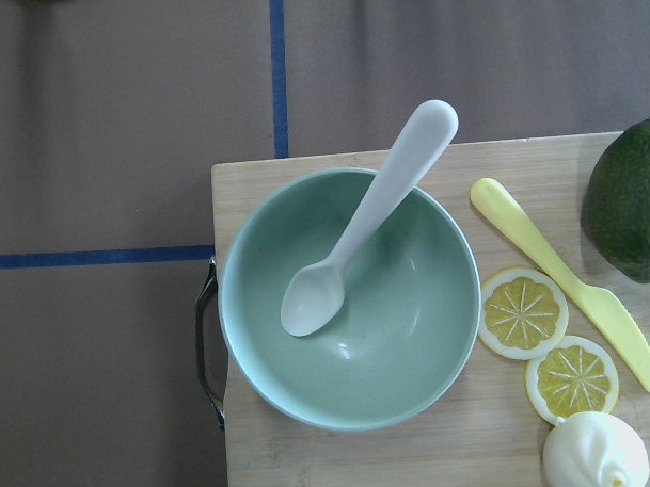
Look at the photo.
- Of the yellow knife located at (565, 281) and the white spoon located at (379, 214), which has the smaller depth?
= white spoon
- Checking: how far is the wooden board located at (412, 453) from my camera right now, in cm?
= 32.3
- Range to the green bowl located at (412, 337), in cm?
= 28.8
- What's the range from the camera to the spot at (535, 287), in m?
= 0.321
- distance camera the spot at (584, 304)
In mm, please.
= 318
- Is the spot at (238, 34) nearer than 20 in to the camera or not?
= yes
